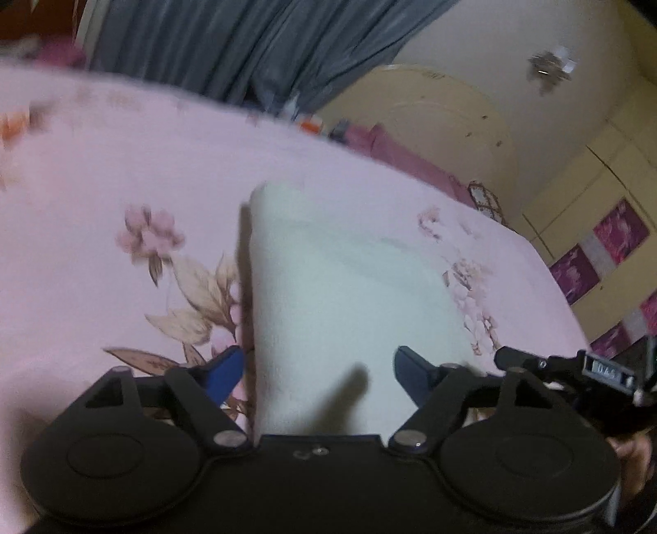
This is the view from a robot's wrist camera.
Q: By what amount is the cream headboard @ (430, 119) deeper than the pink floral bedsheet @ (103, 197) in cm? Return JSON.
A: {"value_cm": 128.3}
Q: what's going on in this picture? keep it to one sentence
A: a black gripper with blue parts on its fingers is positioned in front of a folded whitish cloth lying on a bed with a pink floral sheet, with a grey-blue curtain and a cream headboard behind.
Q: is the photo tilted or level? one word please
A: tilted
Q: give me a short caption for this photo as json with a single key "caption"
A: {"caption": "a black gripper over a folded pale cloth on a floral bedsheet"}
